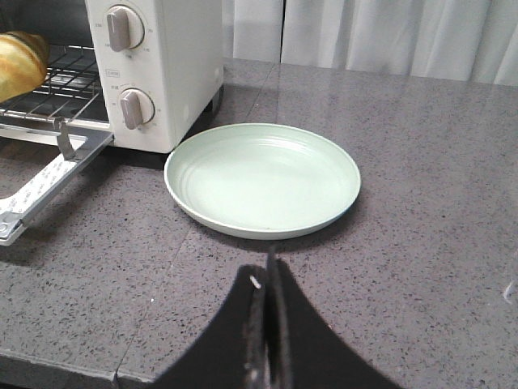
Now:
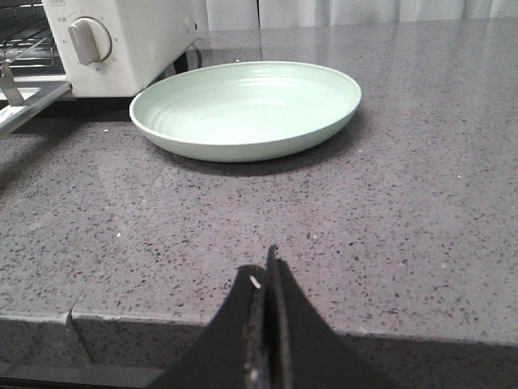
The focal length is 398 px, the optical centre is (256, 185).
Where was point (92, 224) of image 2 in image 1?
[130, 285]
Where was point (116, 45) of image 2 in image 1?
[158, 114]
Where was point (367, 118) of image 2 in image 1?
[363, 200]
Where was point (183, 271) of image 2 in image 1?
hidden
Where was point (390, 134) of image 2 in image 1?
[380, 222]
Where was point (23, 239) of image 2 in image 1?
[75, 293]
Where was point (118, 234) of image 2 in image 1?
[151, 300]
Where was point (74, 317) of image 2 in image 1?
[118, 376]
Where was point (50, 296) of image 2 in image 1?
[100, 354]
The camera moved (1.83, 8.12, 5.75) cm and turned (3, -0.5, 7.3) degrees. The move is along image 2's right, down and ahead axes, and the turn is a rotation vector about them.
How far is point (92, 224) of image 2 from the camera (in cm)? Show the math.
In image 1: (130, 285)
Lens distortion: small
Without the rotation = (130, 285) rotated by (-3, 0.5, -7.3) degrees = (147, 322)
Parallax in y = 322 - 224 = 98 px
Pixels from centre = 322 - 185 = 137 px
Depth = (focal length * move down - pixels from centre * move ahead) / parallax = (398 * 8.12 - 137 * 5.75) / 98 = (3231.76 - 787.75) / 98 = 2444.01 / 98 = 24.9 cm
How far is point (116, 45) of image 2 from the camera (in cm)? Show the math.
In image 1: (158, 114)
Lens distortion: small
Without the rotation = (158, 114) rotated by (-3, 0.5, -7.3) degrees = (156, 148)
Parallax in y = 148 - 45 = 103 px
Pixels from centre = 148 - 185 = -37 px
Depth = (focal length * move down - pixels from centre * move ahead) / parallax = (398 * 8.12 - (-37) * 5.75) / 103 = (3231.76 - (-212.75)) / 103 = 3444.51 / 103 = 33.4 cm
